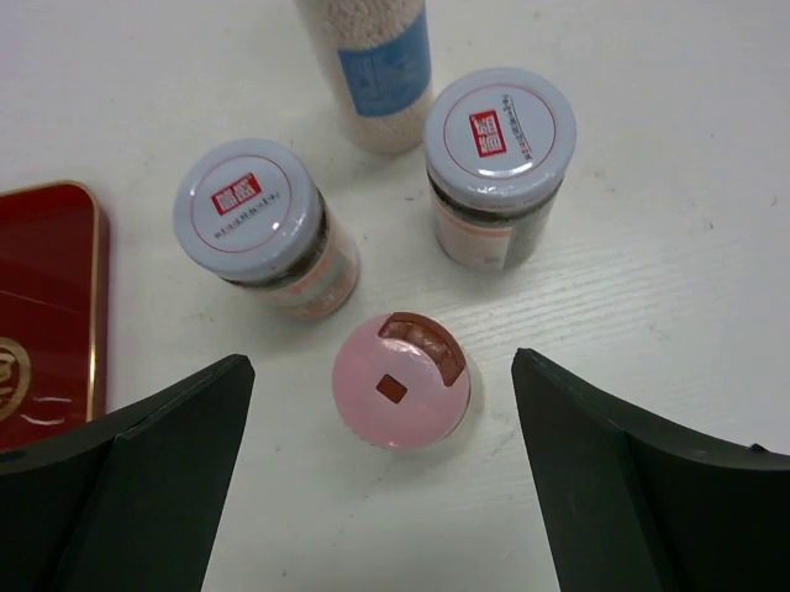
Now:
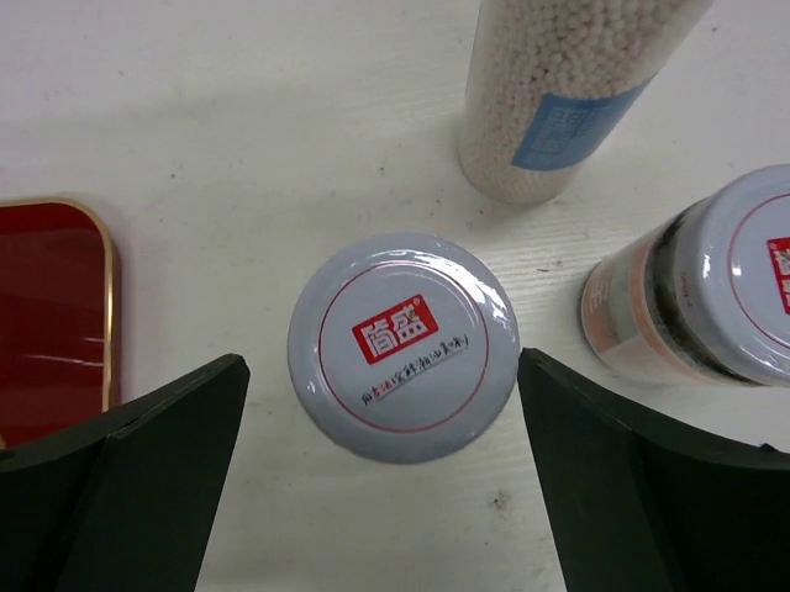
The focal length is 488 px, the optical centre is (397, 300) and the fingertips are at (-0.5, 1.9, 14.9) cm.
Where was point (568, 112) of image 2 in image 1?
[362, 61]
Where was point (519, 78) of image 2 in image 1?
[332, 48]
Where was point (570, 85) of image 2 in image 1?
[349, 39]
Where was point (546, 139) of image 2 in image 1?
[362, 88]
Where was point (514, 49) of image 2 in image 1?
[321, 27]
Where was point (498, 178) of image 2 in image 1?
[361, 132]
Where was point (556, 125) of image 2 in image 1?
[360, 74]
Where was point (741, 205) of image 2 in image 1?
[454, 98]
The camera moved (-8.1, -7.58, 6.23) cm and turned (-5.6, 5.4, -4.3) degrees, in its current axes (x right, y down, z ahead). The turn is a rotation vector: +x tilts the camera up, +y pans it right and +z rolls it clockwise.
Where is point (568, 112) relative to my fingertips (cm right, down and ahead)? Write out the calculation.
In image 1: (362, 61)
Lens distortion: small
Corrected for the turn = (362, 61) rotated by (5.6, -5.4, 4.3) degrees = (333, -8)
Disparity in x = 333 − 568 = -235 px
Pixels from centre = 333 − 397 = -64 px
Depth = (focal length × move right − pixels from centre × move ahead) / disparity = (488 × (-8.1) − (-64) × 6.23) / (-235) = (-3952.8 − (-398.72)) / (-235) = -3554.08 / (-235) = 15.1 cm
Right of the camera = (x − centre x) × depth / focal length = (568 − 397) × 15.1 / 488 = 5.3 cm
Down from the camera = (y − centre y) × depth / focal length = (112 − 300) × 15.1 / 488 = -5.8 cm
From the fingertips = (right, down, depth) − fingertips = (5.3, -5.8, 15.1) − (-0.5, 1.9, 14.9) = (5.8, -7.7, 0.2) cm
Would the fingertips close on that exact spot? no
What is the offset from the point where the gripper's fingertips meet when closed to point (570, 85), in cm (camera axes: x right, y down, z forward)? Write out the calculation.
In image 1: (349, 39)
Lens distortion: small
Corrected for the turn = (349, 39) rotated by (5.6, -5.4, 4.3) degrees = (321, -35)
Disparity in x = 321 − 570 = -249 px
Pixels from centre = 321 − 397 = -76 px
Depth = (focal length × move right − pixels from centre × move ahead) / disparity = (488 × (-8.1) − (-76) × 6.23) / (-249) = (-3952.8 − (-473.48)) / (-249) = -3479.32 / (-249) = 14.0 cm
Right of the camera = (x − centre x) × depth / focal length = (570 − 397) × 14.0 / 488 = 5.0 cm
Down from the camera = (y − centre y) × depth / focal length = (85 − 300) × 14.0 / 488 = -6.2 cm
From the fingertips = (right, down, depth) − fingertips = (5.0, -6.2, 14.0) − (-0.5, 1.9, 14.9) = (5.5, -8.1, -0.9) cm
Would the fingertips close on that exact spot? no
